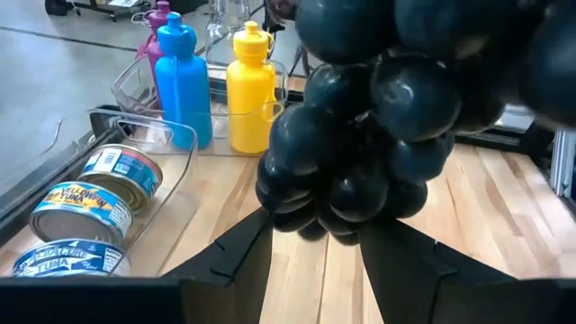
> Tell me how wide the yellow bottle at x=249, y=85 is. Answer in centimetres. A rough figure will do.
7 centimetres wide.
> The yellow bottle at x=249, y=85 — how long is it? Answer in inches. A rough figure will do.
Estimated 8 inches.
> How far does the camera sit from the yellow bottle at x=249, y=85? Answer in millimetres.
Somewhere near 407 millimetres.
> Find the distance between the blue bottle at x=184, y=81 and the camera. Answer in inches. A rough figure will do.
Around 16 inches.
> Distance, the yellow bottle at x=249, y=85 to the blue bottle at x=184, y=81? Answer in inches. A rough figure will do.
Roughly 4 inches.
